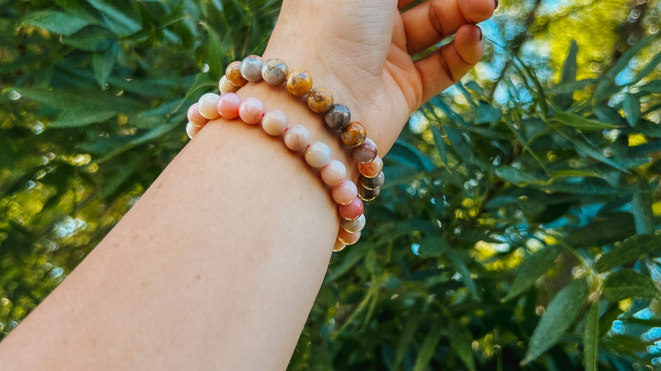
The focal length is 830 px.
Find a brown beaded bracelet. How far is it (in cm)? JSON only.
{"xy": [319, 106], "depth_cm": 26.5}
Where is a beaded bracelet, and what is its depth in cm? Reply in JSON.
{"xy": [292, 144], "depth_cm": 25.0}
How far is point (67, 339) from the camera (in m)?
0.20
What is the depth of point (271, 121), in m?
0.25
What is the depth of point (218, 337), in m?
0.21
